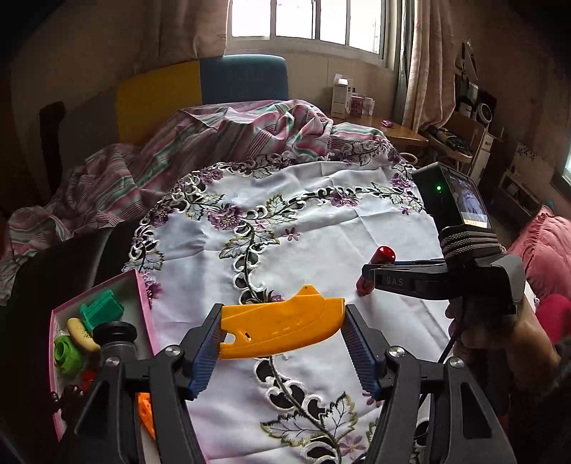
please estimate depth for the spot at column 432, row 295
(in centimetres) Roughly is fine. Close to 12 centimetres.
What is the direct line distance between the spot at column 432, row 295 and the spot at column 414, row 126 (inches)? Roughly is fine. Estimated: 62 inches.
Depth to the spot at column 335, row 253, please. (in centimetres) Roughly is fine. Roughly 33 centimetres from the viewpoint.
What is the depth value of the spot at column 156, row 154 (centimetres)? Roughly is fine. About 54 centimetres.
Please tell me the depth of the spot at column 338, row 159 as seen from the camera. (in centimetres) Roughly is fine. Looks like 52 centimetres.
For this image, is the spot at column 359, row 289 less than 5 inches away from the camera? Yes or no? no
